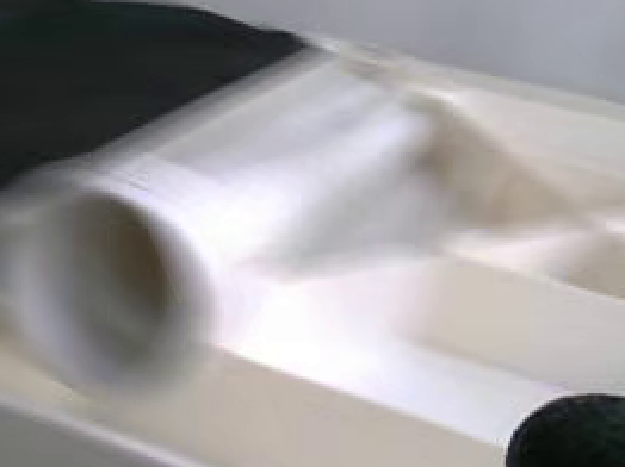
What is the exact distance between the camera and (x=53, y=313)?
194 millimetres

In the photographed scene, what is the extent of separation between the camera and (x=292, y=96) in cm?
47.2

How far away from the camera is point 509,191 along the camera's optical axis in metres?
0.45

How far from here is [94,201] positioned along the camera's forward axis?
182 mm

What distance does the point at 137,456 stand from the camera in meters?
0.18

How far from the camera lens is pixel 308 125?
1.379ft

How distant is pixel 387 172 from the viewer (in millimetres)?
408

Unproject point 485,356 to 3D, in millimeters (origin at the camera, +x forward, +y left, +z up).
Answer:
(314, -54, -40)

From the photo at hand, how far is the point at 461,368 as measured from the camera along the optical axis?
30.8 centimetres

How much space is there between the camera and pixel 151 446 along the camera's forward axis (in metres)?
0.19
